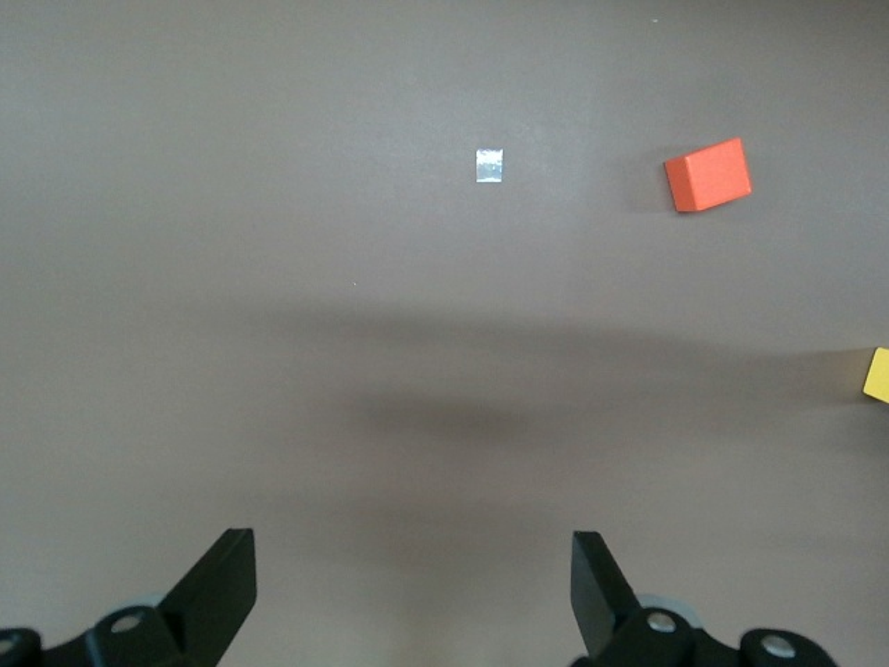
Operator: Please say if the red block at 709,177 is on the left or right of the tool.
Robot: right
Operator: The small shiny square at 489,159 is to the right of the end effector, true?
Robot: yes
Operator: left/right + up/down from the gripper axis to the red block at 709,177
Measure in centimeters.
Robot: 23.3 cm right, 17.5 cm up
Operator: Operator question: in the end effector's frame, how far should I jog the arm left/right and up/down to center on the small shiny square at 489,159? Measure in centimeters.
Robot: 4.8 cm right, 20.0 cm up
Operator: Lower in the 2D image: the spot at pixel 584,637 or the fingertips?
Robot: the spot at pixel 584,637
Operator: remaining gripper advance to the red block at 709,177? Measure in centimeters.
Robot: 31.2 cm
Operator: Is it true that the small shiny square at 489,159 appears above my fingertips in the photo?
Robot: yes
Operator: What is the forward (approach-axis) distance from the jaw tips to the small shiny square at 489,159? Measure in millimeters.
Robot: 358 mm
